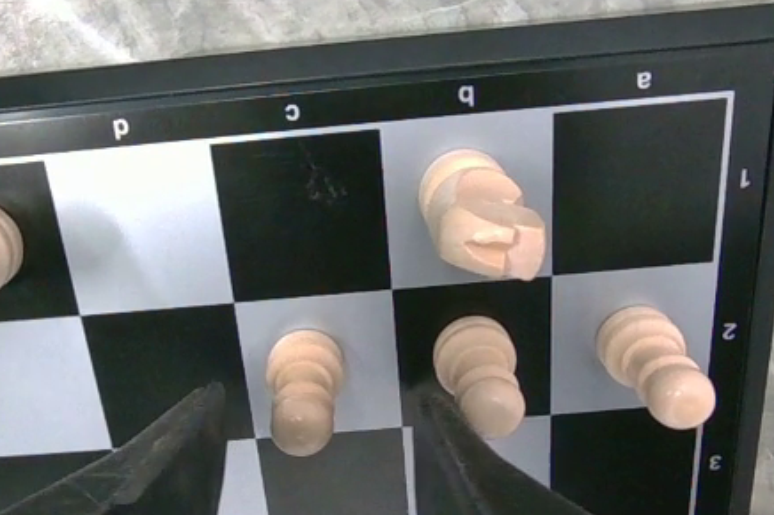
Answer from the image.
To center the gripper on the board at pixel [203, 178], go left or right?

left

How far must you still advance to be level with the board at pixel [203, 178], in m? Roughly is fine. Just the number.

0.03

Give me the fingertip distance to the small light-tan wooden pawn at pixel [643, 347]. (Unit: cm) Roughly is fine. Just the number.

6

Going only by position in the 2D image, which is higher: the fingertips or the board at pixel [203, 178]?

the board at pixel [203, 178]

